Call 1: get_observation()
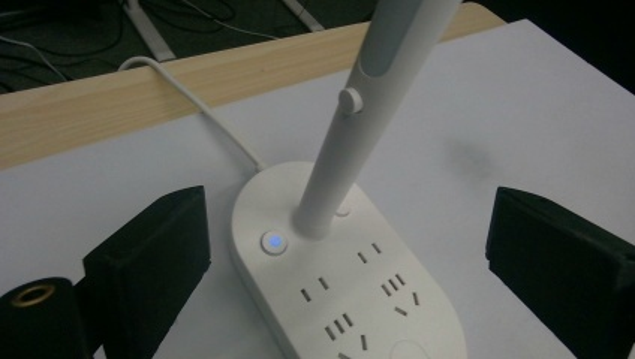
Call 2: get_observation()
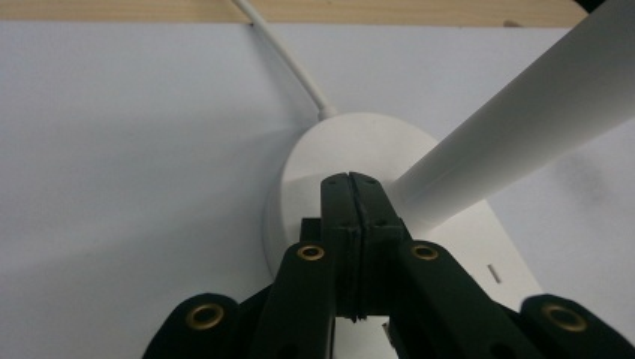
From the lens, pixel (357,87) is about 20 centimetres away.
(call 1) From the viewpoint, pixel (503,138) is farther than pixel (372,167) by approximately 7 centimetres.
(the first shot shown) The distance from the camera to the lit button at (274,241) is 20 centimetres.
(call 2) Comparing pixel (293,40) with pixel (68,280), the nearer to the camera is pixel (68,280).
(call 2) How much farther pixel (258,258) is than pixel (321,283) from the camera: 7 centimetres.
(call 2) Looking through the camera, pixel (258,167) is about 15 centimetres away.
